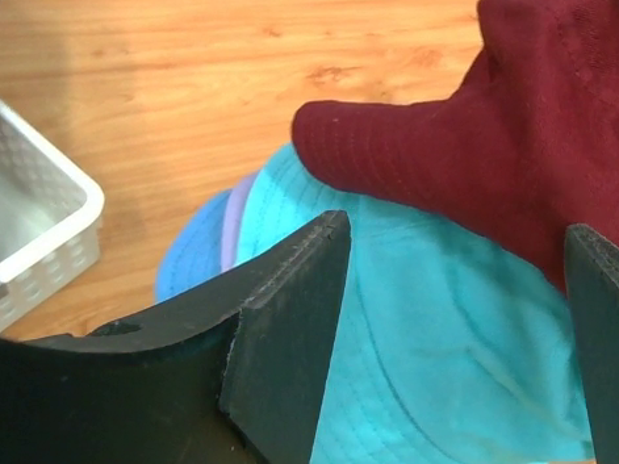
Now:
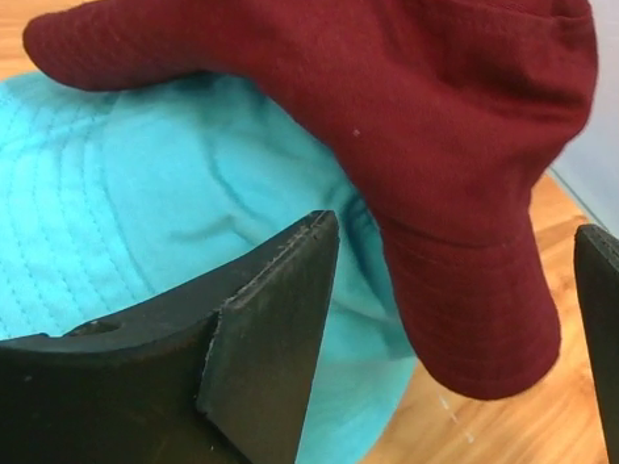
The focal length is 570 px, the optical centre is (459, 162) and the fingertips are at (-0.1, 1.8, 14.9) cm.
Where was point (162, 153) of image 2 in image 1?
[408, 272]
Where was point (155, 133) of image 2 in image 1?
[402, 251]
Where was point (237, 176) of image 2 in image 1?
[474, 307]
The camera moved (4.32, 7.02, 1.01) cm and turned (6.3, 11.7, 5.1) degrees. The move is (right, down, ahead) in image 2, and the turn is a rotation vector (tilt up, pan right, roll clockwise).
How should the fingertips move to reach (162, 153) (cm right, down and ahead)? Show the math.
In image 1: (408, 272)
Lens distortion: small
With the camera's turn undone = (408, 272) rotated by (-6.3, -11.7, -5.1) degrees = (297, 354)
Shift in y = 354 − 153 = 201 px
Pixels from centre = 354 − 162 = 192 px
Depth = (focal length × move down − pixels from centre × move ahead) / shift = (570 × 7.02 − 192 × 1.01) / 201 = (4001.4 − 193.92) / 201 = 3807.48 / 201 = 18.9 cm
Right of the camera = (x − centre x) × depth / focal length = (162 − 459) × 18.9 / 570 = -9.8 cm
Down from the camera = (y − centre y) × depth / focal length = (153 − 162) × 18.9 / 570 = -0.3 cm
Offset = (right, down, depth) − fingertips = (-9.8, -0.3, 18.9) − (-0.1, 1.8, 14.9) = (-9.7, -2.1, 4.0) cm
Between the fingers? no
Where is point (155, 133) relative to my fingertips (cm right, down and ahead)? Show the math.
In image 1: (402, 251)
Lens distortion: small
With the camera's turn undone = (402, 251) rotated by (-6.3, -11.7, -5.1) degrees = (289, 332)
Shift in y = 332 − 133 = 199 px
Pixels from centre = 332 − 162 = 170 px
Depth = (focal length × move down − pixels from centre × move ahead) / shift = (570 × 7.02 − 170 × 1.01) / 199 = (4001.4 − 171.7) / 199 = 3829.7 / 199 = 19.2 cm
Right of the camera = (x − centre x) × depth / focal length = (155 − 459) × 19.2 / 570 = -10.2 cm
Down from the camera = (y − centre y) × depth / focal length = (133 − 162) × 19.2 / 570 = -1.0 cm
Offset = (right, down, depth) − fingertips = (-10.2, -1.0, 19.2) − (-0.1, 1.8, 14.9) = (-10.1, -2.8, 4.3) cm
Between the fingers? no
